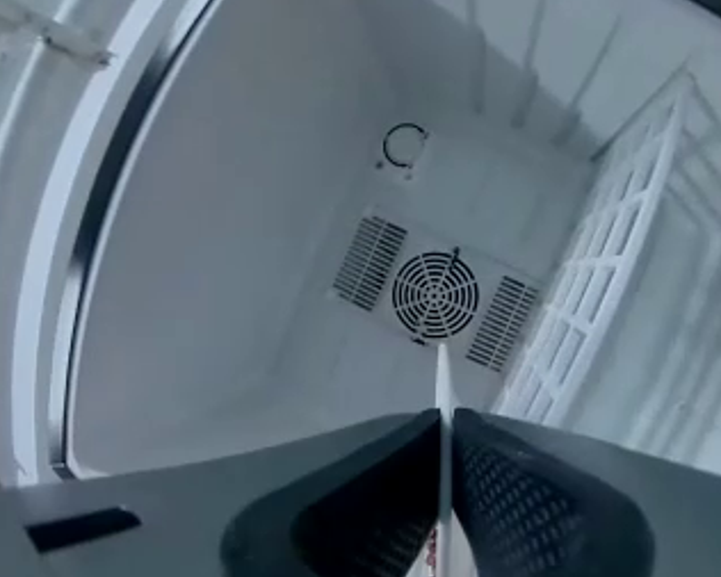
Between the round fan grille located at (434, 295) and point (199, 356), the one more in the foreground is point (199, 356).
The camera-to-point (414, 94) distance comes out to 298 mm.
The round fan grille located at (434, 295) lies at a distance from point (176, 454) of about 247 mm.
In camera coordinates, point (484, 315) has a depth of 305 mm.
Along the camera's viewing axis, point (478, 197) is 300 mm out.
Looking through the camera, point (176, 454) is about 244 mm away.
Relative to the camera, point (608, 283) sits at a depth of 130 mm.
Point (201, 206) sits 209 mm from the camera.
